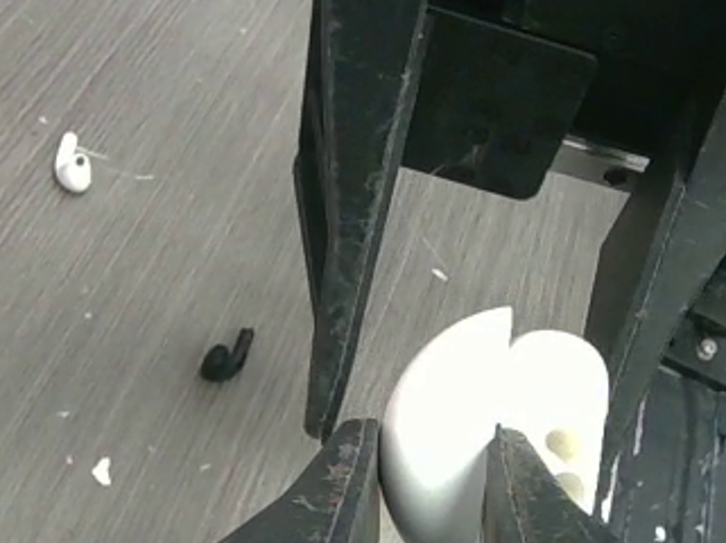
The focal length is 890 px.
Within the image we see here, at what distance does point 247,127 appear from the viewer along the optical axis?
451mm

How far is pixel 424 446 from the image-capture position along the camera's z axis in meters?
0.134

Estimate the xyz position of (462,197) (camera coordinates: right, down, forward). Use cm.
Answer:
(5.3, -3.8, 47.0)

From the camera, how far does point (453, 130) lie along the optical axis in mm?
209

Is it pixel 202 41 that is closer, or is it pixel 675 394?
pixel 675 394

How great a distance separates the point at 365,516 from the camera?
0.353 feet

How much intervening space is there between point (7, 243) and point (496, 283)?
22.2 cm

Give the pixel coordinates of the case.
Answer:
(471, 449)

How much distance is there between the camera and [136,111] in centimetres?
43.5

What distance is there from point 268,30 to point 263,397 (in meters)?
0.222

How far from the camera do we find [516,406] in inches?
5.65

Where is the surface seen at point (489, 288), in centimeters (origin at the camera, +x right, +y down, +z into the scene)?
(6.3, 0.9, 44.0)

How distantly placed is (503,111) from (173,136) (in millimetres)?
263

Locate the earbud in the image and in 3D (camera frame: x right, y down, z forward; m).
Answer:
[68, 161], at (-0.126, -0.047, 0.399)

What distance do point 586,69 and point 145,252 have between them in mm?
251

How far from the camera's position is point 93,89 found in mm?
434

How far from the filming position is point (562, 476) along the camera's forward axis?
143mm

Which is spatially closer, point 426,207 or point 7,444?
point 7,444

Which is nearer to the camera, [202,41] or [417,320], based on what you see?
[417,320]
